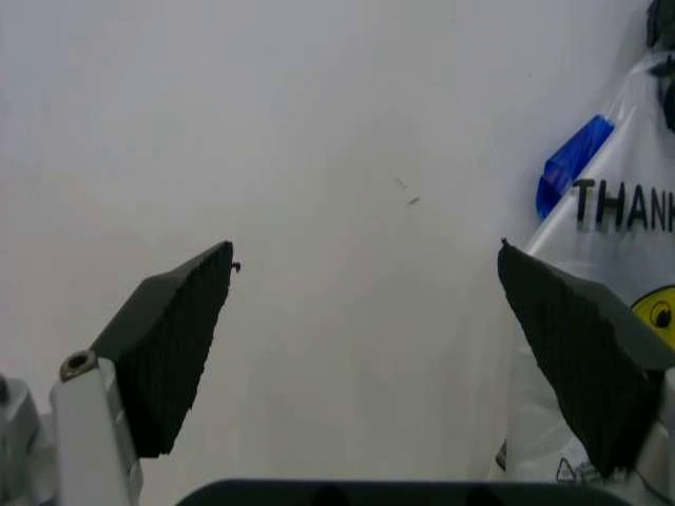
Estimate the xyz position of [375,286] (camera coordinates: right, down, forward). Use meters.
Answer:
(0.043, 0.025, 0.361)

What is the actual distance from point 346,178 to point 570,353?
271mm

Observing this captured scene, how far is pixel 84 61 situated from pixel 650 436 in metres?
0.419

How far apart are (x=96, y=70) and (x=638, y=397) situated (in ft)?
1.335

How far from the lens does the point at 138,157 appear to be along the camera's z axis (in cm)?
33.0

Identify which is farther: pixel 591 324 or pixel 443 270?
pixel 443 270

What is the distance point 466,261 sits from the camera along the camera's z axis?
0.362 m

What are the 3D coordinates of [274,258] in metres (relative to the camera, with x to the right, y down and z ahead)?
(-0.062, 0.003, 0.351)

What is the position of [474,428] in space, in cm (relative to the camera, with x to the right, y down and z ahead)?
(15.5, 14.6, 38.1)

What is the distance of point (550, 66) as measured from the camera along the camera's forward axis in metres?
0.340

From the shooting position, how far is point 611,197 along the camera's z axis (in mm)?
324

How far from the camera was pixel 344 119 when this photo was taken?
0.336m

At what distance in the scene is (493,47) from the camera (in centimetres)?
33.4

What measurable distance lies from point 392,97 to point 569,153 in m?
0.172

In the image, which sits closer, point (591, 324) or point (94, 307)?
point (591, 324)

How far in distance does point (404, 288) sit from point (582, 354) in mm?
279

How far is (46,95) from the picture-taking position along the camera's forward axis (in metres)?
0.317

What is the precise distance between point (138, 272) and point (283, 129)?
0.184 m

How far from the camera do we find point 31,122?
12.60 inches

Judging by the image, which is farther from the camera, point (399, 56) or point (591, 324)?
point (399, 56)

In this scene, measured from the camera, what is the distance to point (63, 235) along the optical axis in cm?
33.7
